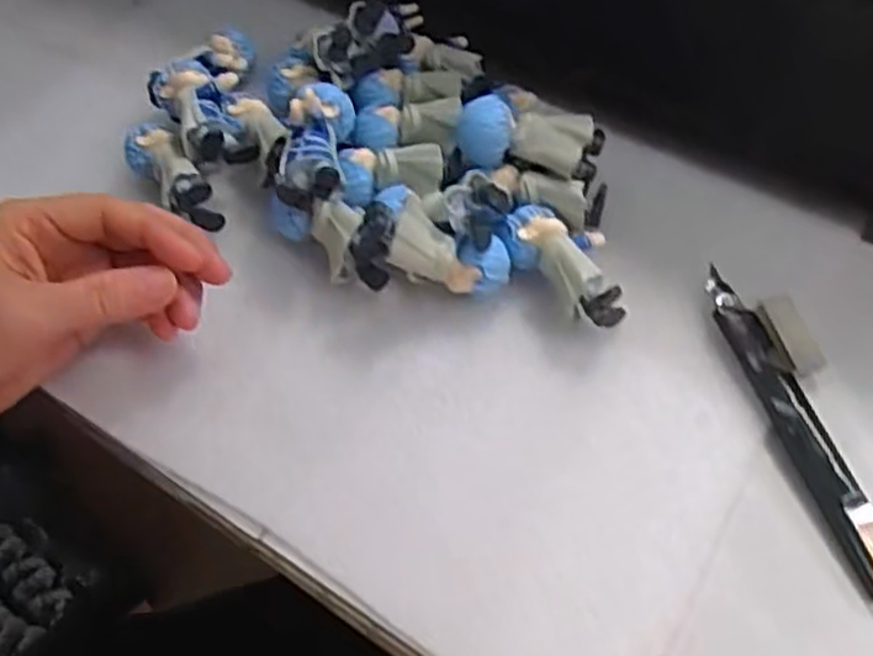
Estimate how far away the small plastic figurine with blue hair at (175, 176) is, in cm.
39.5
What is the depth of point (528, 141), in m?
0.356
